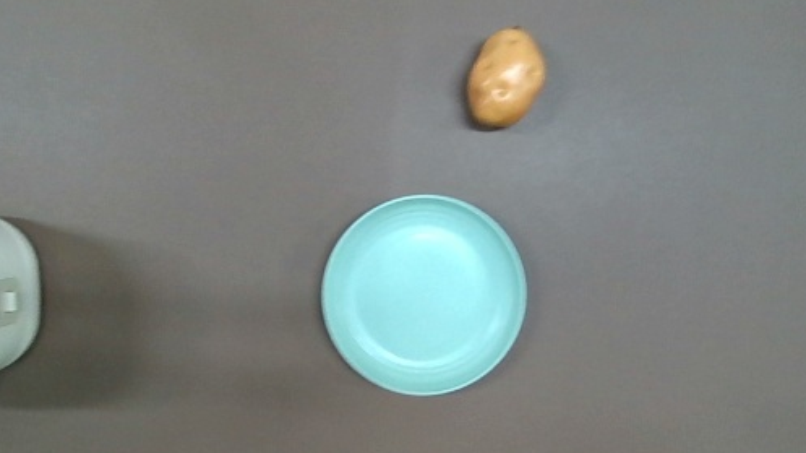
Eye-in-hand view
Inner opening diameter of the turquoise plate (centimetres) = 18.6
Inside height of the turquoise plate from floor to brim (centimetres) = 1.6
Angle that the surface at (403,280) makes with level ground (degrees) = 1
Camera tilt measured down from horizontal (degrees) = 88
